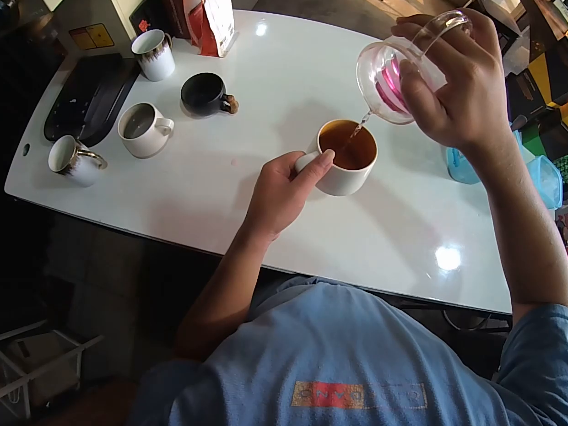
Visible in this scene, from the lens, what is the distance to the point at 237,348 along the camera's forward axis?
240mm

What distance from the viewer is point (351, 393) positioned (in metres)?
0.174

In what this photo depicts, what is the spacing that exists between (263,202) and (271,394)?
0.201 m

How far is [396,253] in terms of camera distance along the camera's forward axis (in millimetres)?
482

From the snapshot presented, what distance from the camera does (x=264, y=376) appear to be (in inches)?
7.75

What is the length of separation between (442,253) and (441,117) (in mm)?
392

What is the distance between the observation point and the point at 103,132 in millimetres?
480

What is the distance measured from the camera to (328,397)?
0.172 meters

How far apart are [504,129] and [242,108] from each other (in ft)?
1.479

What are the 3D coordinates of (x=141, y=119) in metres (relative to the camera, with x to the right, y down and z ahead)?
(-0.276, -0.187, 0.475)

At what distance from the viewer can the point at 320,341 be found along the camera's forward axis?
0.246 m

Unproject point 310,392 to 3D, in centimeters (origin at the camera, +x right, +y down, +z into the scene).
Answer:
(1.8, 13.3, 17.9)

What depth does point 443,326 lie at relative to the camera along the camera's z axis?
1.335 m

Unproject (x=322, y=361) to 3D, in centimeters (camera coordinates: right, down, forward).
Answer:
(3.2, 12.6, 21.4)

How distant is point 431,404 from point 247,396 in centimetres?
14.1

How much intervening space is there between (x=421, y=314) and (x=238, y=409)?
1625mm

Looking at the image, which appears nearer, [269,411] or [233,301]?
[269,411]

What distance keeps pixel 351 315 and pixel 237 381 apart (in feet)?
0.530

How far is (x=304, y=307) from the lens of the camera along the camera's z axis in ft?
1.052
